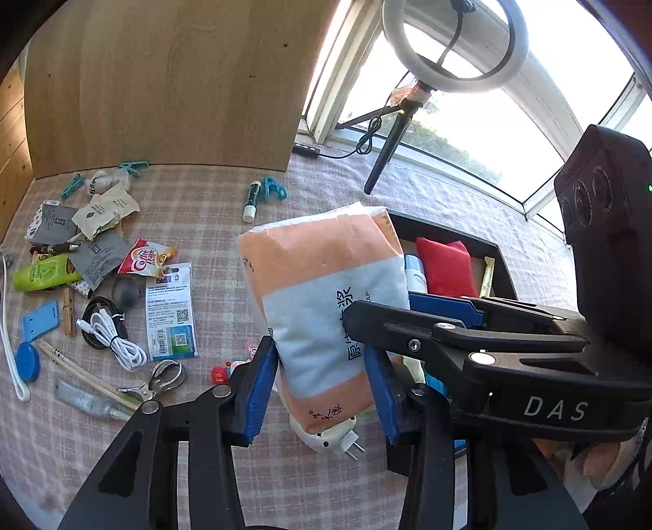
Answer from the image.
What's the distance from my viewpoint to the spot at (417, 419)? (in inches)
About 2.5 in
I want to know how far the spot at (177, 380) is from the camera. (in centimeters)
About 20.2 cm
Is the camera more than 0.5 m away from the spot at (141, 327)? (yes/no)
No
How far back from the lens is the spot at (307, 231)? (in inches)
About 4.2 in
